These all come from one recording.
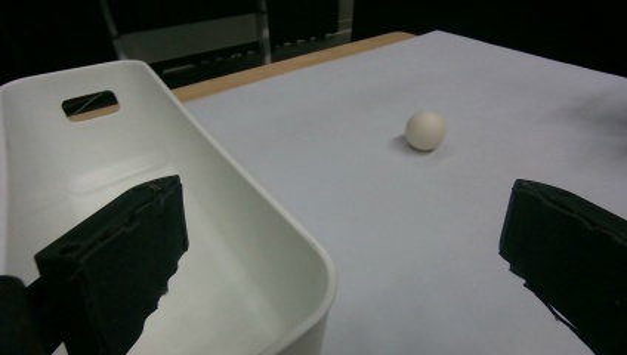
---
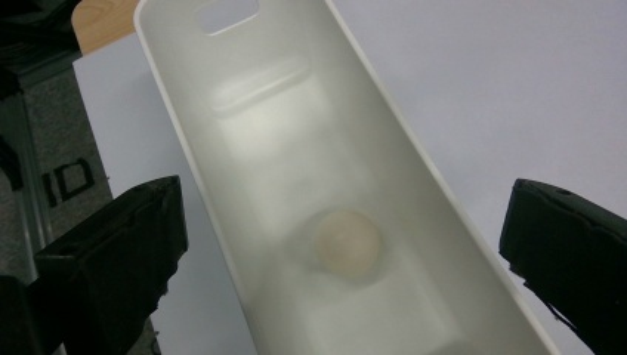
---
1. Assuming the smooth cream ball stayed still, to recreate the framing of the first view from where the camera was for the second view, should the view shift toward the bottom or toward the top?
toward the bottom
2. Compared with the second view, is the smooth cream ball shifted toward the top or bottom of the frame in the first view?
top
